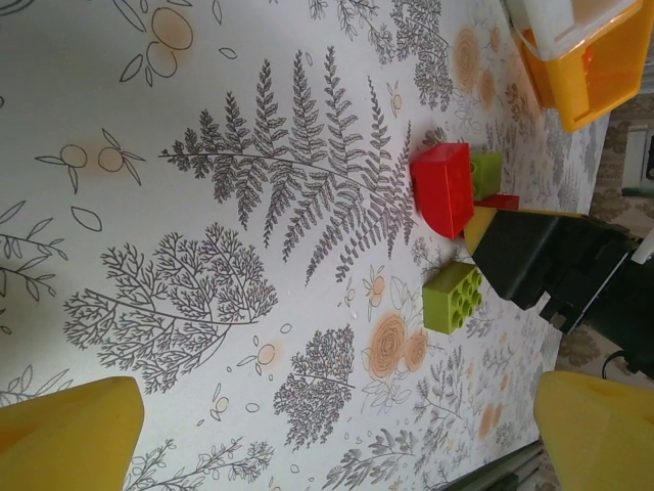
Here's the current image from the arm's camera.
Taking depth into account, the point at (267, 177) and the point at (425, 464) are 0.28 m apart.
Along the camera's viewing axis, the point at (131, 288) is 0.12 m out.
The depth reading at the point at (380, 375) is 0.24 m.
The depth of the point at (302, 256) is 0.17 m.
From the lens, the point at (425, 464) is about 0.32 m away.
